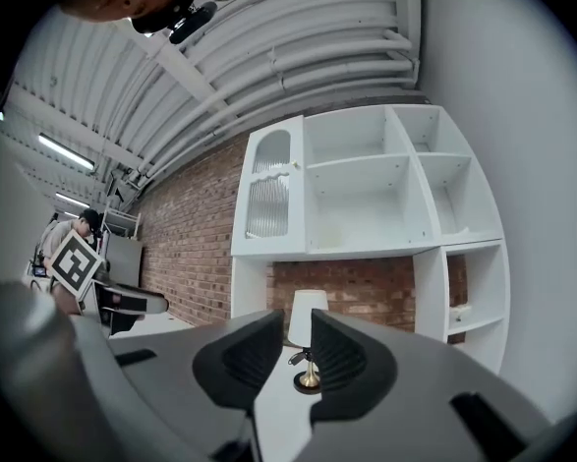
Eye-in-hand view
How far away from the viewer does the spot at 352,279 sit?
Roughly 0.66 meters from the viewpoint.

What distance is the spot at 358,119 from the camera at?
I'd say 0.59 meters.

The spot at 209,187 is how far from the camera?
Roughly 1.32 meters from the viewpoint.

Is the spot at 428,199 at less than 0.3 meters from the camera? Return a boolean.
false

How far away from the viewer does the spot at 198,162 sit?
Roughly 1.61 meters.

